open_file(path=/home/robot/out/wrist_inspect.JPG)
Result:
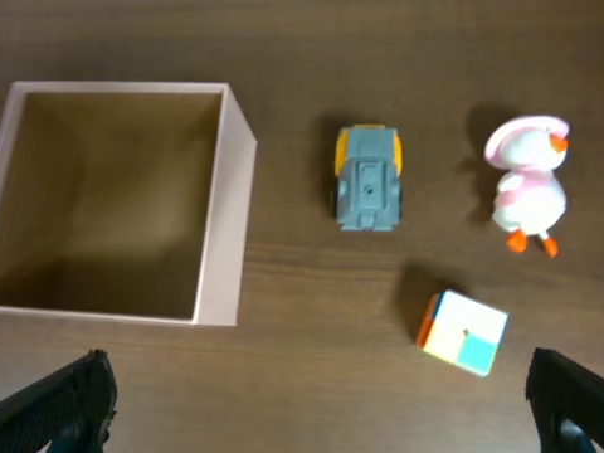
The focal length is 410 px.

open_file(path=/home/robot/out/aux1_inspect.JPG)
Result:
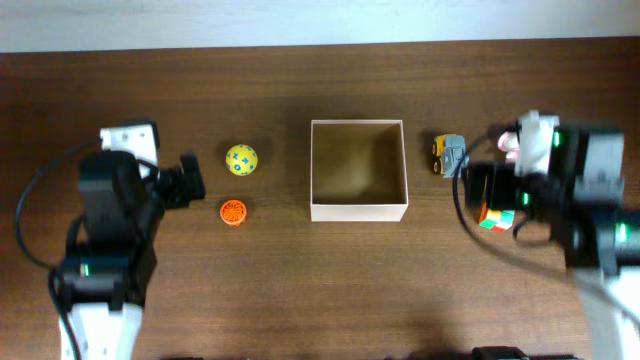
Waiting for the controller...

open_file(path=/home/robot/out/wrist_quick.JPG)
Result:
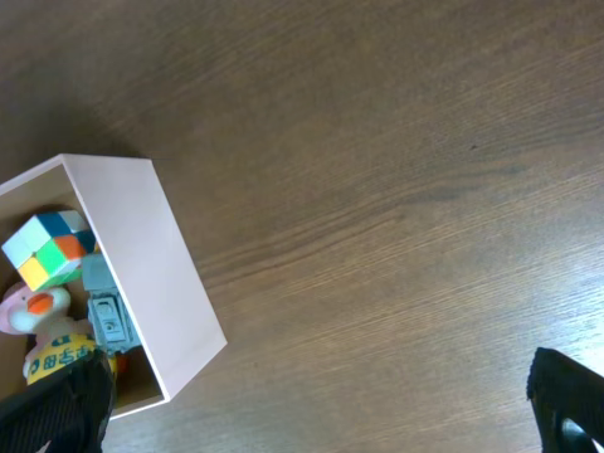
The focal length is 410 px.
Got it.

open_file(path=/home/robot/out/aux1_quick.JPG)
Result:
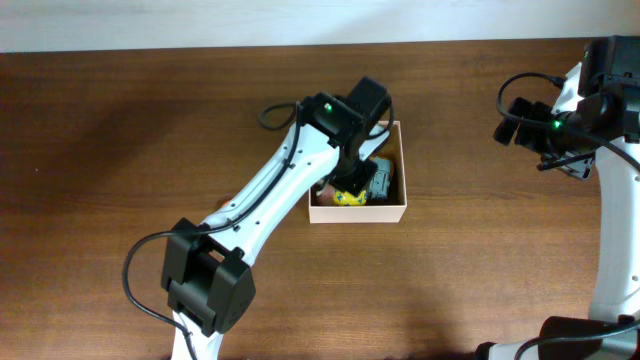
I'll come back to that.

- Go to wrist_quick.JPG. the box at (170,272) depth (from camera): 33.5 cm.
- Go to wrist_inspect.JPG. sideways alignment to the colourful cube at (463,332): Right by 11.6 cm.
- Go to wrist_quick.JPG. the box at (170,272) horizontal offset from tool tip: Left by 11.7 cm.
